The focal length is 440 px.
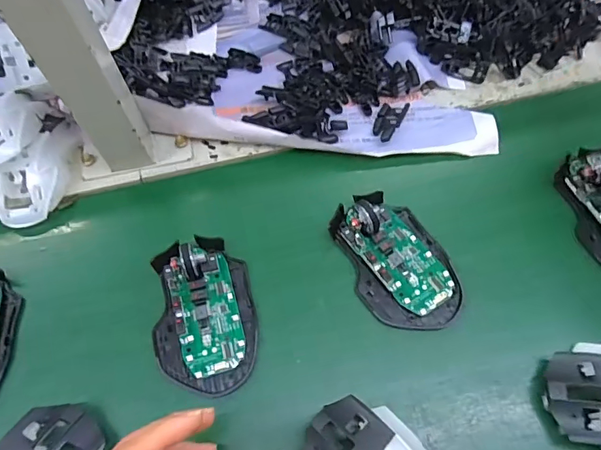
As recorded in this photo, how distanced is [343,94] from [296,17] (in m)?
0.11

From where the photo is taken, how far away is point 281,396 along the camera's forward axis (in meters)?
0.30

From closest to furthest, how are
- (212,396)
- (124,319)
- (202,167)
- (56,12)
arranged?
(56,12) < (212,396) < (124,319) < (202,167)

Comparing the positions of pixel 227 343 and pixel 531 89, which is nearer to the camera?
pixel 227 343

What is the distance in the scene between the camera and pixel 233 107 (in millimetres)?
419

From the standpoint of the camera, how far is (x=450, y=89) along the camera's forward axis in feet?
1.39

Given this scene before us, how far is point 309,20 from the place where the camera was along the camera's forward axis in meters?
0.47

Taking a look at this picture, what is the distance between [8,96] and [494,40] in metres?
0.45

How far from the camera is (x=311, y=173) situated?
397 millimetres

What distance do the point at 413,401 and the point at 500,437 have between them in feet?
0.19

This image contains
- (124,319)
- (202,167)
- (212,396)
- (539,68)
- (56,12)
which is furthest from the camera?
(539,68)

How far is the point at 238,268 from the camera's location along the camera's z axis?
1.118 feet

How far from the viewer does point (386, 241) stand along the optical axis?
344 mm

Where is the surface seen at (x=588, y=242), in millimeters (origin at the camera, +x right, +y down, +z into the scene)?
(223, 14, 349)

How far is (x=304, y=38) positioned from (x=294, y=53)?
0.02 m

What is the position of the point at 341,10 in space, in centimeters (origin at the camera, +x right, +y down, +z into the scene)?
(4.2, -22.3, 46.1)

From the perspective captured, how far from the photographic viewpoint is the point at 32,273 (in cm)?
34.4

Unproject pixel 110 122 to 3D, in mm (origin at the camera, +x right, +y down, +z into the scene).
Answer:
(-142, -77, 328)

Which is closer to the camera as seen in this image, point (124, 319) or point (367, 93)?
point (124, 319)

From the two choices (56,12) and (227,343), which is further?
(227,343)

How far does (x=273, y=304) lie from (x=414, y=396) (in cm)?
11.7

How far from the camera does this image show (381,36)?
17.28 inches

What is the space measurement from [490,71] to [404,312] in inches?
10.20
